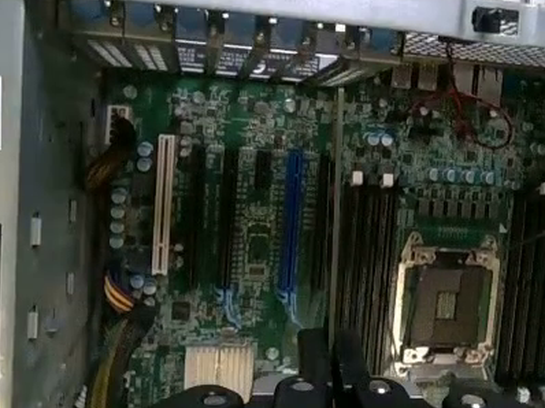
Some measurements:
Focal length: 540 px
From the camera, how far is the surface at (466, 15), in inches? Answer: around 8.1 inches
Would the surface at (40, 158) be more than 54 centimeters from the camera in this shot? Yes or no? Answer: no
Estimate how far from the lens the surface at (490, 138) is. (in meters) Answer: around 0.371 meters
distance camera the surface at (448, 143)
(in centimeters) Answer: around 36.7 centimeters
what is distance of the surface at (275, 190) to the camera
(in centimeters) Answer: around 35.5 centimeters
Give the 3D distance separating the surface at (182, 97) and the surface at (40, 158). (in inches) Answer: around 5.4 inches
